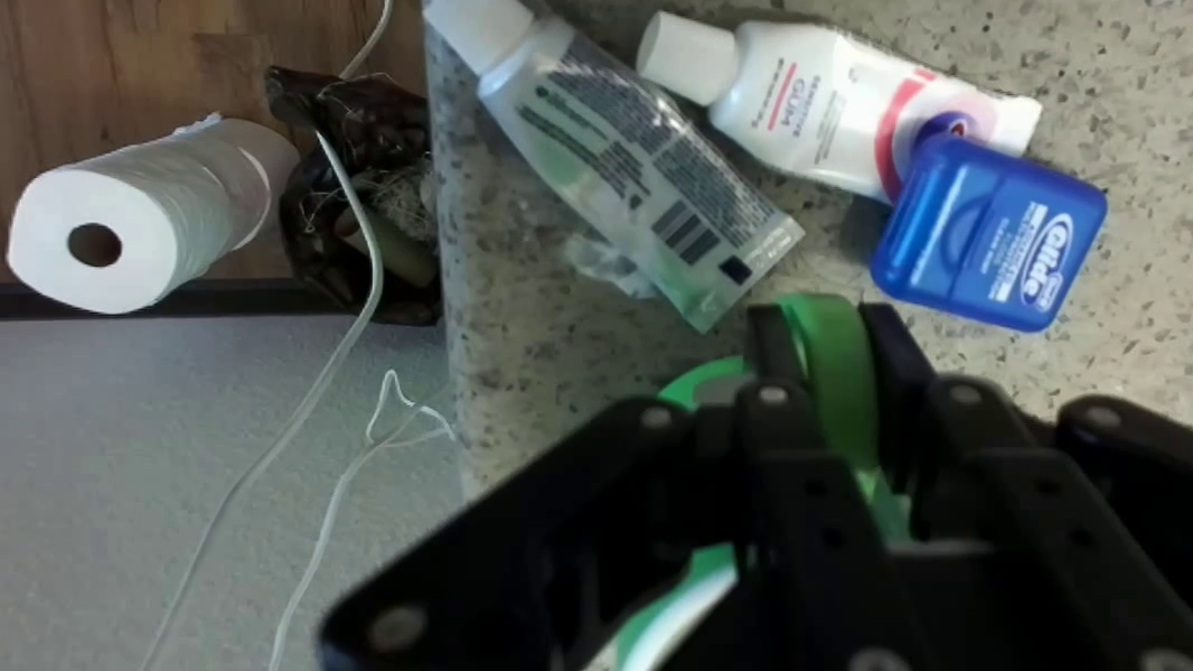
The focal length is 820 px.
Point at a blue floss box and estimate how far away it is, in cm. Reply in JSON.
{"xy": [993, 235], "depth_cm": 19.2}
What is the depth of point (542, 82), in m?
0.173
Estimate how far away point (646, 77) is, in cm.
18.1
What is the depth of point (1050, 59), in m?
0.202
